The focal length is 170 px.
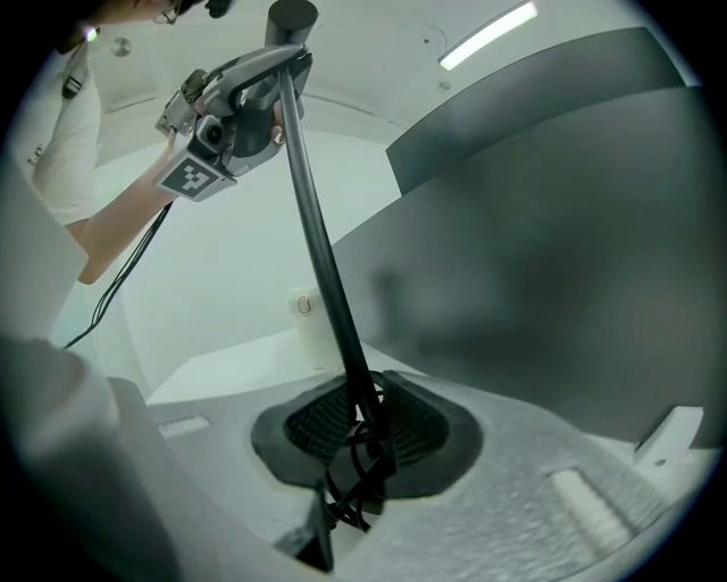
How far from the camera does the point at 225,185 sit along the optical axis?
162 mm

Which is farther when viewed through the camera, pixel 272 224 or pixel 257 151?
pixel 272 224

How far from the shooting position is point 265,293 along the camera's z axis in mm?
1219

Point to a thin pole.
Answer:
(323,263)

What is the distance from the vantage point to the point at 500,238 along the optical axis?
11.1 cm

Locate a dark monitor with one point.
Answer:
[569,227]

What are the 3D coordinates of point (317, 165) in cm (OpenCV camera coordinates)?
(-46.1, -120.1, 144.2)

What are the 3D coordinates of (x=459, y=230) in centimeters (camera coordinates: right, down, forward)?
(8.6, -5.2, 13.9)

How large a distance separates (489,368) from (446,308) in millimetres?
81

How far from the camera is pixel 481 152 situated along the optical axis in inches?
3.83

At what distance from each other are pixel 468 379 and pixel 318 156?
2002 millimetres

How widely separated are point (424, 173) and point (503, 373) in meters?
0.37

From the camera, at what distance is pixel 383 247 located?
240mm

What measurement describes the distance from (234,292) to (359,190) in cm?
151.1

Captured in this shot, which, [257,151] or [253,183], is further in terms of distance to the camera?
[253,183]

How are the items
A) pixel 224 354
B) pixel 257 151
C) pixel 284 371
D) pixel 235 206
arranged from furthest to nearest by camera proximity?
1. pixel 235 206
2. pixel 224 354
3. pixel 284 371
4. pixel 257 151

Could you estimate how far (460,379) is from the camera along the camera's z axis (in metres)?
0.19

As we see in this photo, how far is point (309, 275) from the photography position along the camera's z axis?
1.40m

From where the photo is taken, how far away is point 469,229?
131 millimetres
